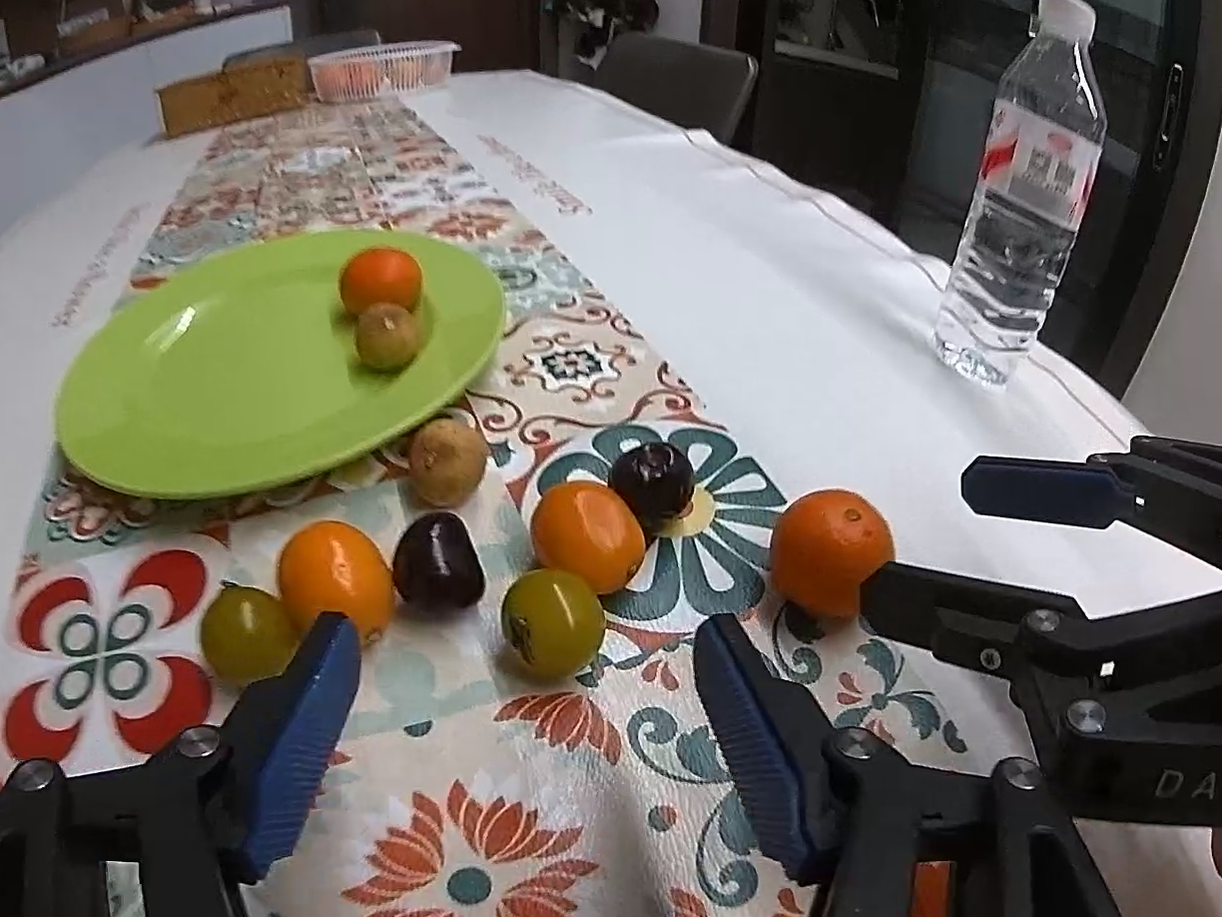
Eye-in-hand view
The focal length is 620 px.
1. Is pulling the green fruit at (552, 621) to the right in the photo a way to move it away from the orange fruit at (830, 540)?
no
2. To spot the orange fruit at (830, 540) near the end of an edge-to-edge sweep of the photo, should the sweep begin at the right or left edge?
left
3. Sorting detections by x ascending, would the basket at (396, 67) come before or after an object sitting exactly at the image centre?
before
